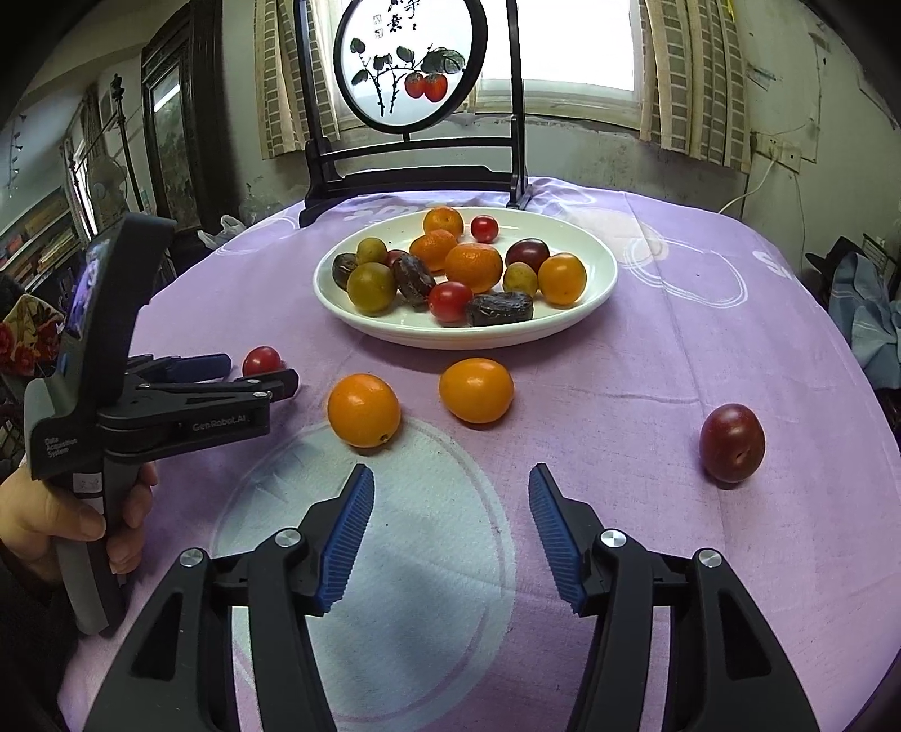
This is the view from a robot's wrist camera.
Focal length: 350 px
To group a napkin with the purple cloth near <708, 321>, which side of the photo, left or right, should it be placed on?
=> Right
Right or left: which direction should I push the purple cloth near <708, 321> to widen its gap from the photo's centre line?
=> Right
